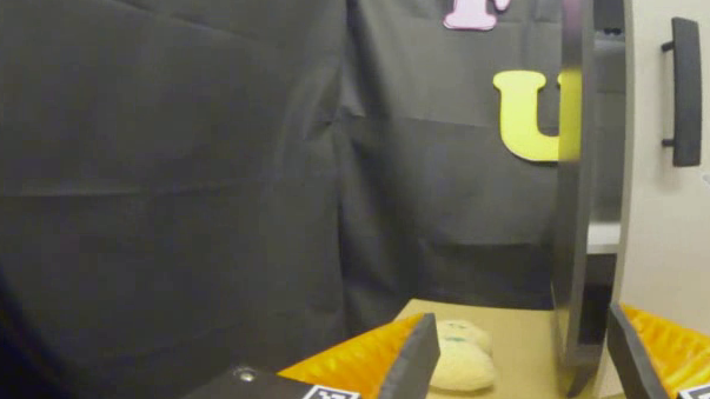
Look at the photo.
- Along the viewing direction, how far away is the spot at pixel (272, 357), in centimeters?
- around 103 cm
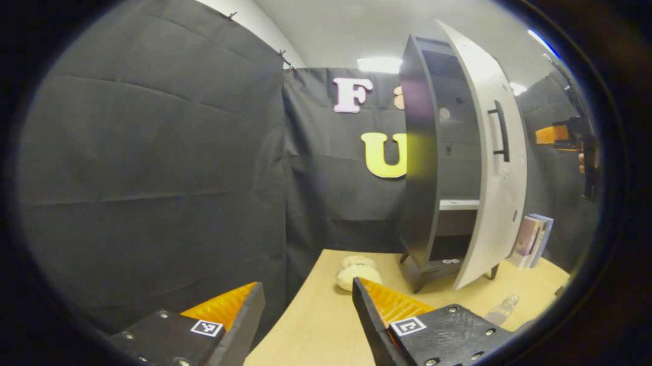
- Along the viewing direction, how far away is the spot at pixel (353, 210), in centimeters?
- around 123 cm
